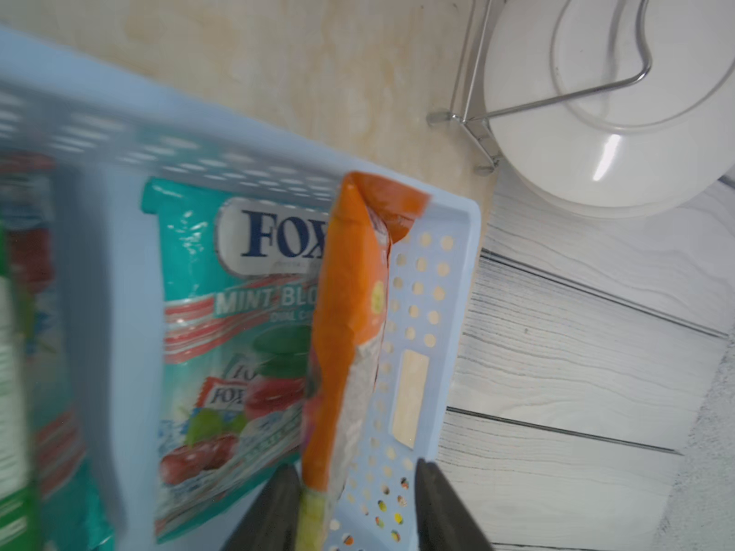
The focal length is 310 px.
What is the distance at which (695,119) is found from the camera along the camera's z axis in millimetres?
217

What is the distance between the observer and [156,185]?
0.109 m

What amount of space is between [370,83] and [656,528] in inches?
19.67

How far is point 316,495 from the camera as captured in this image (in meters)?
0.080

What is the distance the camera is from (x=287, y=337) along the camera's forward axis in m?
0.159

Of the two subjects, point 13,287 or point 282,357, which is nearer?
point 13,287

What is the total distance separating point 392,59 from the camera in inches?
8.49

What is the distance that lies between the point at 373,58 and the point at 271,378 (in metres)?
0.191

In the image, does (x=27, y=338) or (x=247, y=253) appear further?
(x=247, y=253)

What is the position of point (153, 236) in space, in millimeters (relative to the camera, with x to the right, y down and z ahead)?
(-83, -14, 118)

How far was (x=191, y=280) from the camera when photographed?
11.9 centimetres

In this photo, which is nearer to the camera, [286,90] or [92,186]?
[92,186]

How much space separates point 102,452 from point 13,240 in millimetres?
86

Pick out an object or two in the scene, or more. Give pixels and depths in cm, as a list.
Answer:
- upended orange bag (348, 310): 7.7 cm
- teal plastic candy bag (228, 334): 13.5 cm

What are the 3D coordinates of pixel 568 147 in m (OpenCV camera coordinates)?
(0.146, -0.086, 0.234)

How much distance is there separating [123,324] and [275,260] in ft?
0.209

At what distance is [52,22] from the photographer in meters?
0.098

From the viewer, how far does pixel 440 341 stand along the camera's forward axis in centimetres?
19.3
